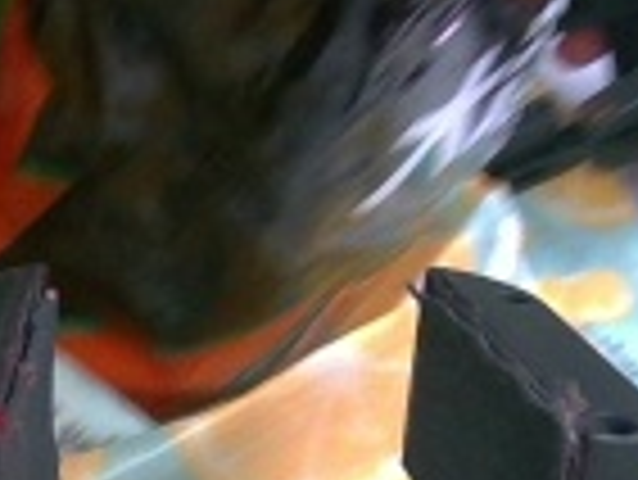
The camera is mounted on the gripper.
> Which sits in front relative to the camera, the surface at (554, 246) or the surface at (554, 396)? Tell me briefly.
Looks like the surface at (554, 396).
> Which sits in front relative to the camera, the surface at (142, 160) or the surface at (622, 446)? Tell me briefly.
Looks like the surface at (622, 446).
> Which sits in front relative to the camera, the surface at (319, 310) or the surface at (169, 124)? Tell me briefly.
Looks like the surface at (169, 124).
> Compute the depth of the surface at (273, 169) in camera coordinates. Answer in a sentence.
Its depth is about 11.3 cm.
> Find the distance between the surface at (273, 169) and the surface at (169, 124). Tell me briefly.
Approximately 1.3 cm.
